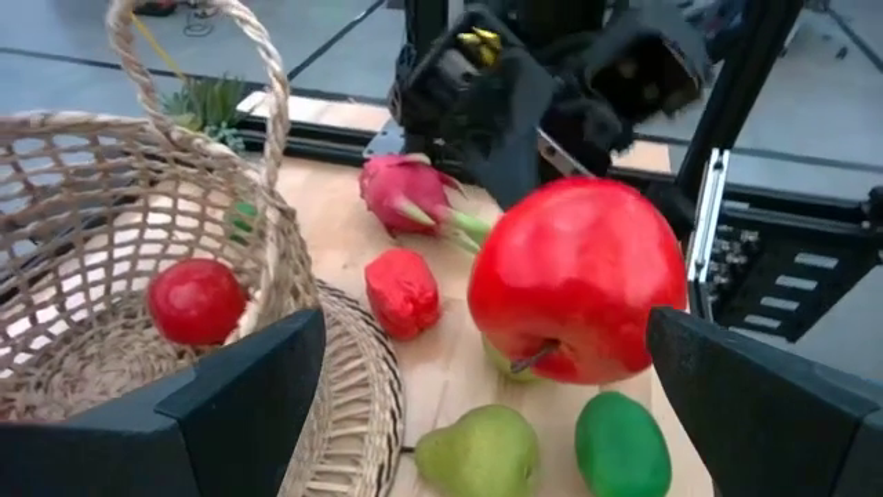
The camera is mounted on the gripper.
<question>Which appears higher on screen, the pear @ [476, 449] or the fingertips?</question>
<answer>the fingertips</answer>
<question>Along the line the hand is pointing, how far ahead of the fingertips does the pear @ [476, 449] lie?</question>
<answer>147 mm</answer>
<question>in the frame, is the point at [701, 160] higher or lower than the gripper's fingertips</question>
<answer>higher</answer>
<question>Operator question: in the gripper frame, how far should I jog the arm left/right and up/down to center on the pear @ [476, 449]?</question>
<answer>11 mm right; 178 mm down</answer>
